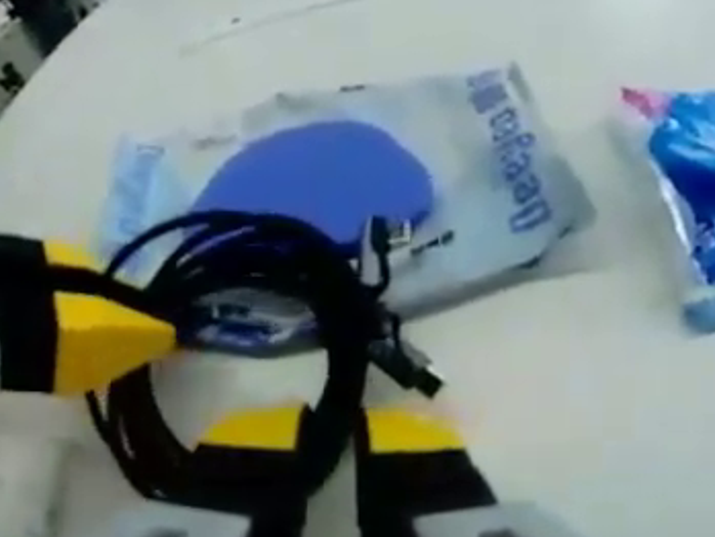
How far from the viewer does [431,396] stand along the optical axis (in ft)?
0.39

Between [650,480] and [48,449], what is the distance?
0.24 meters

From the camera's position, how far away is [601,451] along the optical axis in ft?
0.35

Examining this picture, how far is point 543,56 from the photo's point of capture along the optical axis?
0.663 feet

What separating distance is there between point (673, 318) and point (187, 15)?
0.52m

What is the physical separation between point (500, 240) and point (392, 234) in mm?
40

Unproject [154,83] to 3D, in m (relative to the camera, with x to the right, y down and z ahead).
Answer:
(-0.178, -0.160, 0.321)

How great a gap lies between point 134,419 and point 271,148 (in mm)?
136

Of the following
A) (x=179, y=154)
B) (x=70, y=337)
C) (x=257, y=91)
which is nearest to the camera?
(x=70, y=337)

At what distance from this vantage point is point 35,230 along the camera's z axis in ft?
0.84

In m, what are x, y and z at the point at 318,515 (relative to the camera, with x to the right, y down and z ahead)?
(-0.011, 0.079, 0.120)

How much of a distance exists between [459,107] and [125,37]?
19.55 inches

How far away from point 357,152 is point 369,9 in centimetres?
17.5

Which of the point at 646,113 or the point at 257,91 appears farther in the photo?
the point at 257,91

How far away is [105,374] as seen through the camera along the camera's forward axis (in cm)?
11.6

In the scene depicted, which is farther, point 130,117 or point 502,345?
point 130,117

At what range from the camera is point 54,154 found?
31.8 centimetres

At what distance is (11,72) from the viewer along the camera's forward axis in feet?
9.68

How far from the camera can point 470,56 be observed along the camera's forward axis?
0.22m

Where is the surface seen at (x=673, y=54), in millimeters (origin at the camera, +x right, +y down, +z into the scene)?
(188, -116, 177)

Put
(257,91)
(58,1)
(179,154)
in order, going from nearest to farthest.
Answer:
(179,154) < (257,91) < (58,1)

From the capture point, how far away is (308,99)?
0.682 ft

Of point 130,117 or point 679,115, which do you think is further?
point 130,117
